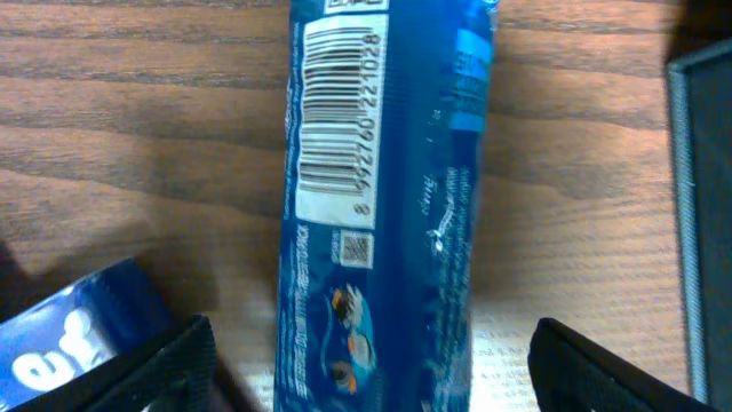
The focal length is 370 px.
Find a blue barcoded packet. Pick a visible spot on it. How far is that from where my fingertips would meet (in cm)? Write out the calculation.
Where the fingertips would meet: at (365, 337), depth: about 9.5 cm
Blue barcoded packet: at (383, 207), depth: about 6.3 cm
Forward = object depth - fingertip depth = 6.3 - 9.5 = -3.2 cm
Right of the fingertips: about 0.3 cm
Down from the fingertips: about -3.3 cm
Distance = sqrt(forward^2 + right^2 + down^2) = sqrt((-3.2)^2 + 0.3^2 + (-3.3)^2) = 4.6 cm
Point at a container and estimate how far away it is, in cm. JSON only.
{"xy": [700, 207], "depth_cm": 10.9}
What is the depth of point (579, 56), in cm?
10.6
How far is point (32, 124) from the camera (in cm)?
10.0
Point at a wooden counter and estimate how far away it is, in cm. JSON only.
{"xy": [137, 137], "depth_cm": 10.2}
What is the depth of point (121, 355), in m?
0.070
